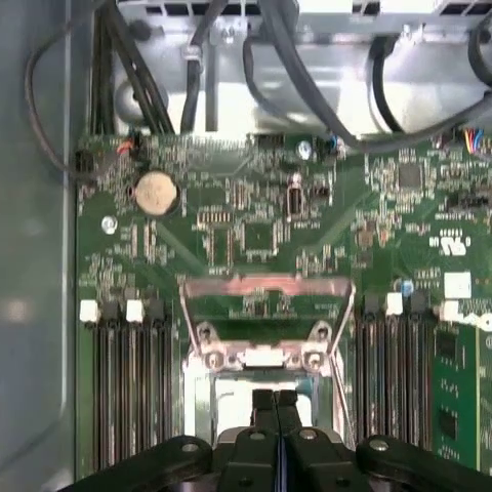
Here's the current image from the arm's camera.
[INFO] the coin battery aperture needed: 2.0 centimetres
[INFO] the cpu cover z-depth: 18.8 centimetres
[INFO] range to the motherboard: 19.7 centimetres
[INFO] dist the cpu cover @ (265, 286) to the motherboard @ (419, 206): 8.5 centimetres
